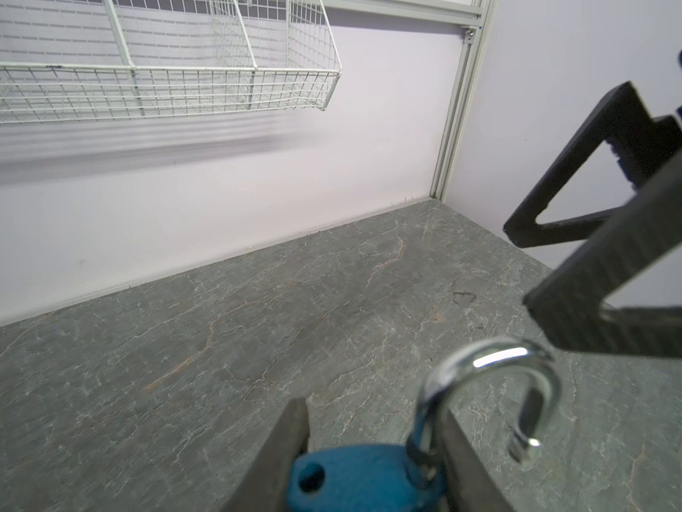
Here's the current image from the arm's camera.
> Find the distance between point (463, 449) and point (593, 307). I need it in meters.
Best guess: 0.044 meters.
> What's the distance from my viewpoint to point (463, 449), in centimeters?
Roughly 6.8 centimeters from the viewpoint.
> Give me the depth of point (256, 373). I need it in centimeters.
Looks like 37.8 centimeters.
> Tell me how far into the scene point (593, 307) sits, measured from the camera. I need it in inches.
Roughly 2.5 inches.
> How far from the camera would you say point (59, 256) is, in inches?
It's about 17.8 inches away.
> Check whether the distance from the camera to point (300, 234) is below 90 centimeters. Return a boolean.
True
